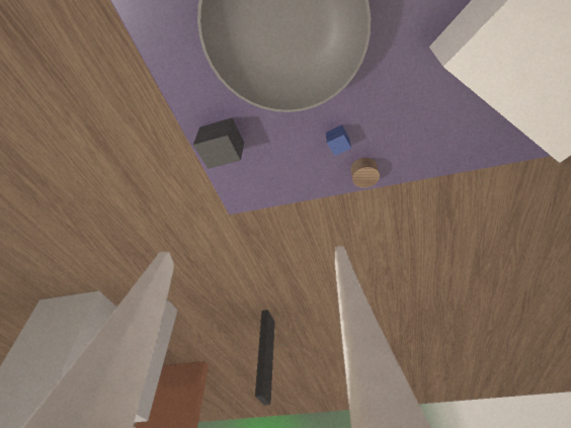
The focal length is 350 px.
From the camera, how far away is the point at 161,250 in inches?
83.13

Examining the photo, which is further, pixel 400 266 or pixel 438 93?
pixel 400 266

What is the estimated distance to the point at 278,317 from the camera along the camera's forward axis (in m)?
2.652

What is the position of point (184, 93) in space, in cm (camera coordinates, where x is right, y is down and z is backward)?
(-12.5, -14.9, -43.9)

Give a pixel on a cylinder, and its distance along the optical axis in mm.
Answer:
(364, 172), 492 mm

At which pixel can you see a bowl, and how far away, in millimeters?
[283, 29], 378 millimeters

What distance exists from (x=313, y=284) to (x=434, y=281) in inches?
31.26

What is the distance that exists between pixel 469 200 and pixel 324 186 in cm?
150.7

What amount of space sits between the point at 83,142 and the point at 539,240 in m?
2.415

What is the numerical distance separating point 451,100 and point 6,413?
8.497 feet

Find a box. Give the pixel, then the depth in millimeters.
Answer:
(538, 58), 339 millimeters

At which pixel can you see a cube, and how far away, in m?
(338, 140), 0.453 m

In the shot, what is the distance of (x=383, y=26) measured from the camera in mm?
375

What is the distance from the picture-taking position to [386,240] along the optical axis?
2.002 meters

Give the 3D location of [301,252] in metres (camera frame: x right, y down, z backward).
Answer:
(0.094, 0.228, -2.097)

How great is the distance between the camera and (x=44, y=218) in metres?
1.935

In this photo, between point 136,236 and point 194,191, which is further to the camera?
point 136,236

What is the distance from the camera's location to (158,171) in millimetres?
1685

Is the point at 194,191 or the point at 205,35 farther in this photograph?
the point at 194,191

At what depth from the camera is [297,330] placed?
2.795m

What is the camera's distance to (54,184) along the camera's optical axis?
1762 mm

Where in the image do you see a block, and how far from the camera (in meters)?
(219, 143), 0.440 meters
